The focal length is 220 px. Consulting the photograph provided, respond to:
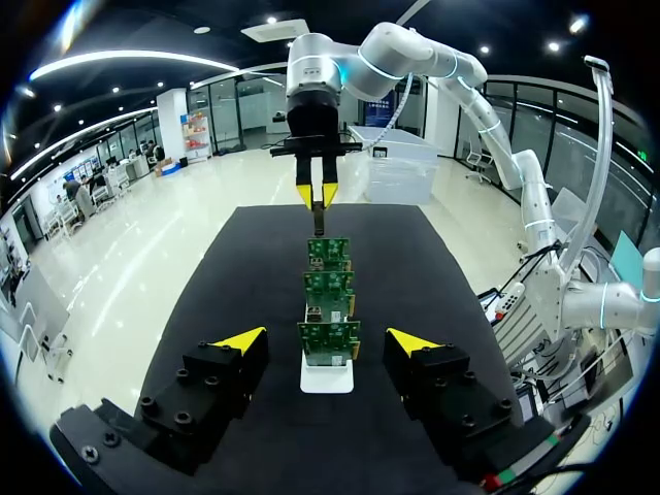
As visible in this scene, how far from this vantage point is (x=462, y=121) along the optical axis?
3.928 metres

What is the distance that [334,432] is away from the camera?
227 millimetres

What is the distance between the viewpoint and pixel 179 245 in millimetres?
1907

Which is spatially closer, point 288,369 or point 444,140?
point 288,369

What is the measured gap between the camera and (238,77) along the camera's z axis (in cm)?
387.1

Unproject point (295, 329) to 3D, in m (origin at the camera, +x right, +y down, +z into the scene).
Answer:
(-0.067, 0.142, 0.374)

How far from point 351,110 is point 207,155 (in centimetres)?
386.3

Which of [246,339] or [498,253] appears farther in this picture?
[498,253]

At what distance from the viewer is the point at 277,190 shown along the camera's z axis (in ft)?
9.439

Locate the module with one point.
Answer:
(320, 220)

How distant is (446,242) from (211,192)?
3.332 metres

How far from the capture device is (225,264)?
0.513m

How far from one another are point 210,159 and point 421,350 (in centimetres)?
647.1

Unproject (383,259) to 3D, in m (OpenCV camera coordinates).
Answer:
(0.127, 0.021, 0.533)

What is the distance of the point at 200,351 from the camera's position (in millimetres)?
73

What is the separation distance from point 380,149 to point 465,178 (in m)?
2.772

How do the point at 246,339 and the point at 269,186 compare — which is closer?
the point at 246,339

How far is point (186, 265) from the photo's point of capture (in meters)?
1.674
